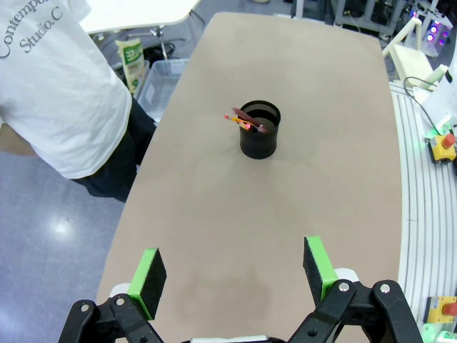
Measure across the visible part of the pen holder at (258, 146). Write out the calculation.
True size: about 12.3 cm
Edge pixels: (259, 159), (261, 100)
Size in pixels = sqrt((261 - 259)^2 + (159 - 100)^2) = 59 px
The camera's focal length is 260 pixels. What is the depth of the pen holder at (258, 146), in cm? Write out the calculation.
Depth = focal length * true size / size in pixels = 260 * 12.3 / 59 = 54.2 cm
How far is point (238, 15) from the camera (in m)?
0.799
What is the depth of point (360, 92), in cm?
61.6
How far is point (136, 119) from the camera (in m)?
0.853
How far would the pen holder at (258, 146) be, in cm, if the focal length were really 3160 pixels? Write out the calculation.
Depth = focal length * true size / size in pixels = 3160 * 12.3 / 59 = 658.8 cm
